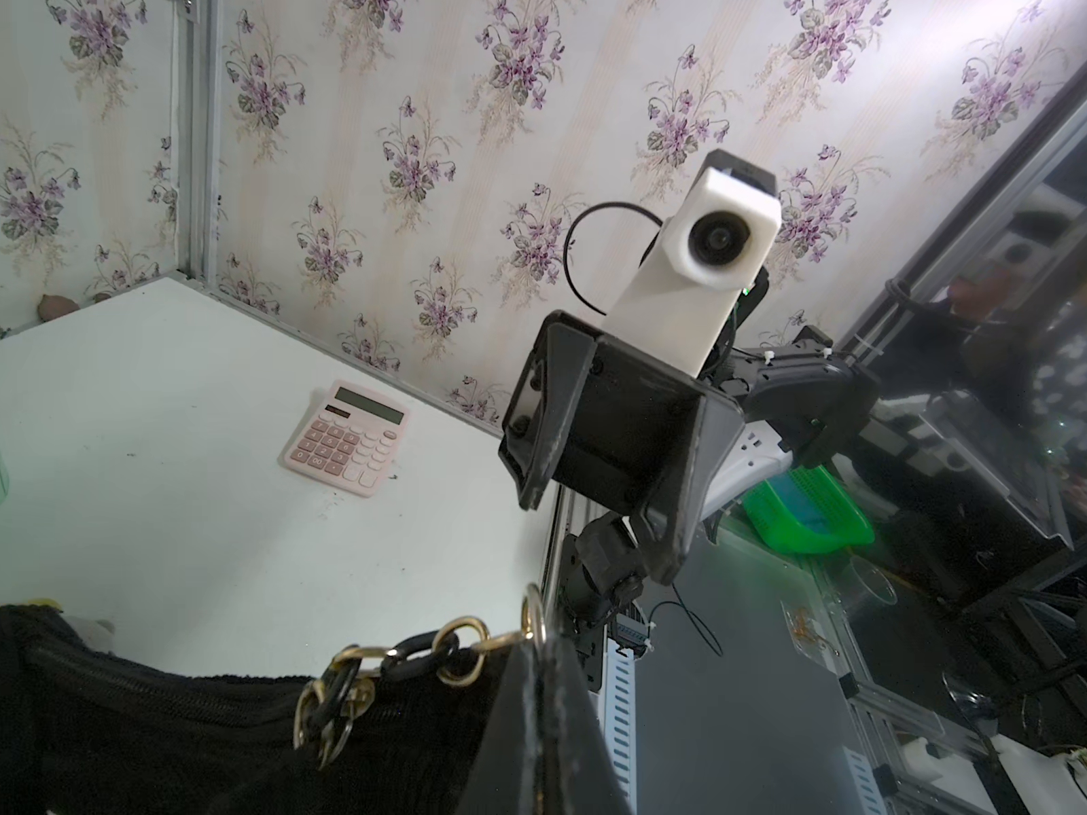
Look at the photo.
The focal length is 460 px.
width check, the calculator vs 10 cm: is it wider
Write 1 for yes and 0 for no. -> 1
